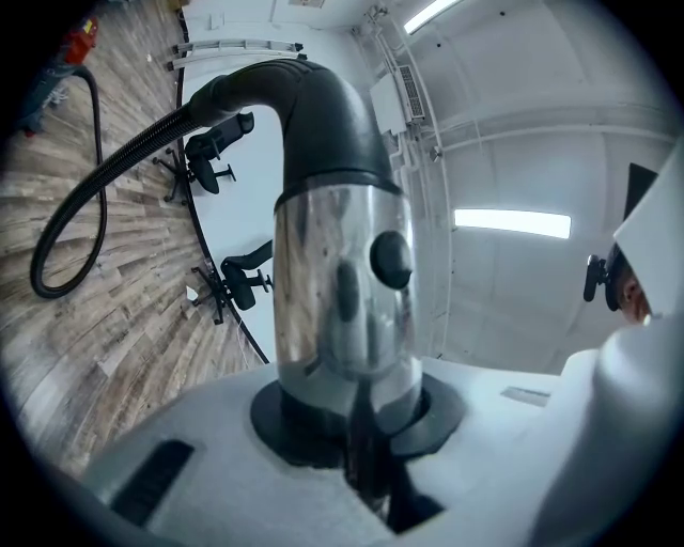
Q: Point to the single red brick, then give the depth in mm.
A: I don't see a single red brick.
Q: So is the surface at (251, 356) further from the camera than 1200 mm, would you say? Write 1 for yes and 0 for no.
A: 1
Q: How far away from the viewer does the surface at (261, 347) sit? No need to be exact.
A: It's about 2292 mm away.
